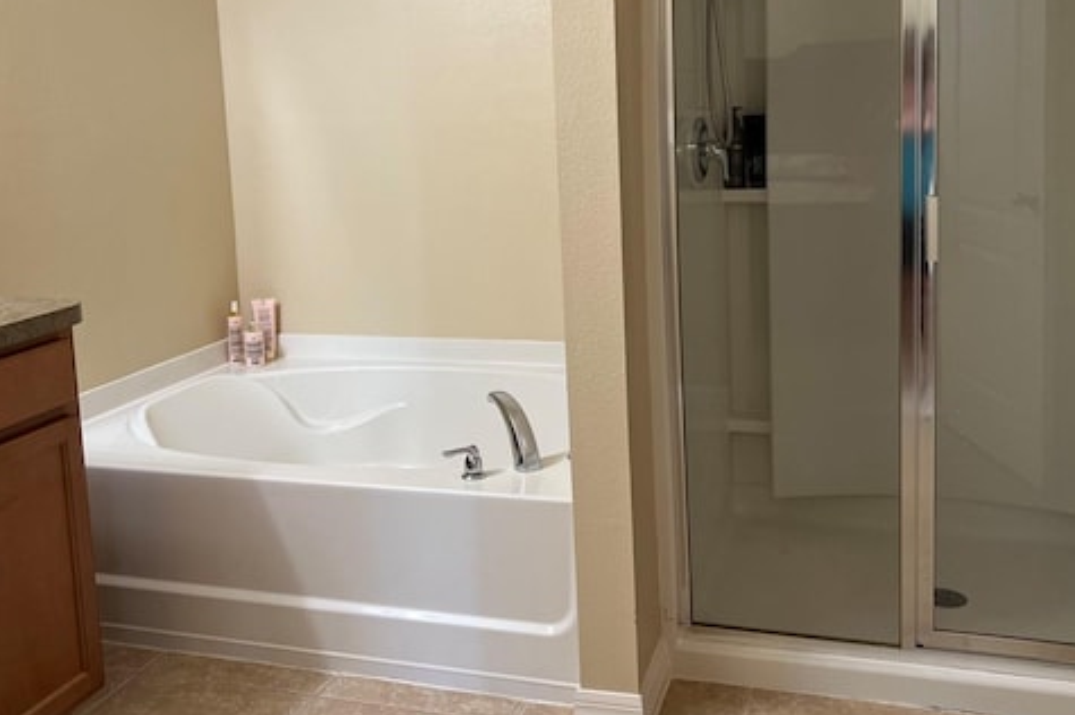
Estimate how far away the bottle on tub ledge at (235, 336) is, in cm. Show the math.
Edge pixels: (234, 300), (235, 364)
Physical span ≈ 20.2 cm
Span in the image = √((235 − 234)² + (364 − 300)²) = 64 px
Focal length ≈ 1030 px
Depth = focal length × physical span / span in the image = 1030 × 20.2 / 64 = 325.1 cm
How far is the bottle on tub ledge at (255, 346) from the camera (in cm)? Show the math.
Edge pixels: (253, 326), (255, 367)
Physical span ≈ 12.6 cm
Span in the image = √((255 − 253)² + (367 − 326)²) = 41 px
Depth = focal length × physical span / span in the image = 1030 × 12.6 / 41 = 316.5 cm
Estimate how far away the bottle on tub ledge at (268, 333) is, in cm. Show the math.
Edge pixels: (264, 297), (265, 362)
Physical span ≈ 20.7 cm
Span in the image = √((265 − 264)² + (362 − 297)²) = 65 px
Depth = focal length × physical span / span in the image = 1030 × 20.7 / 65 = 328.0 cm
